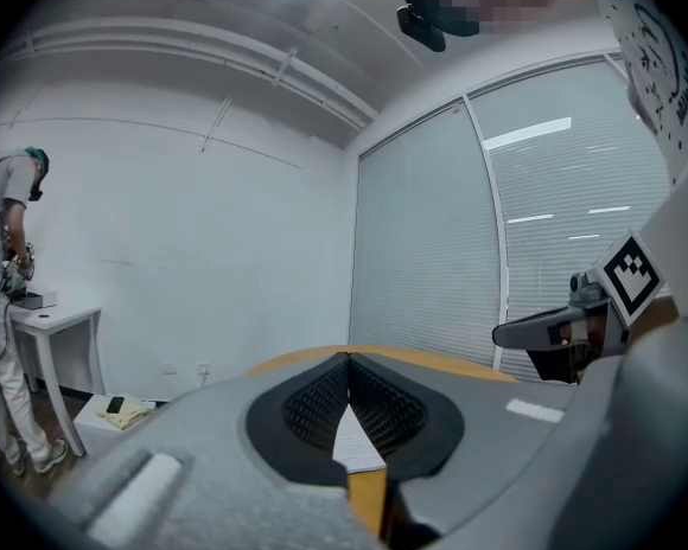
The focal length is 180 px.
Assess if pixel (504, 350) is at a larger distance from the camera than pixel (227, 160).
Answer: No.
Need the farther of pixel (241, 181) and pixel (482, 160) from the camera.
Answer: pixel (241, 181)
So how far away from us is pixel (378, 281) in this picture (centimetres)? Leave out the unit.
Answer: 130.7
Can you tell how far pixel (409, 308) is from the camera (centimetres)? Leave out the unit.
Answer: 108.2
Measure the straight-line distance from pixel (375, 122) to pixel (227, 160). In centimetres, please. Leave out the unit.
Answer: 145.9
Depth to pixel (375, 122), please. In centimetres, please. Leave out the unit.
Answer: 147.1
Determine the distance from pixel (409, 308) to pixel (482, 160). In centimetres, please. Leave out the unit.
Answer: 98.9
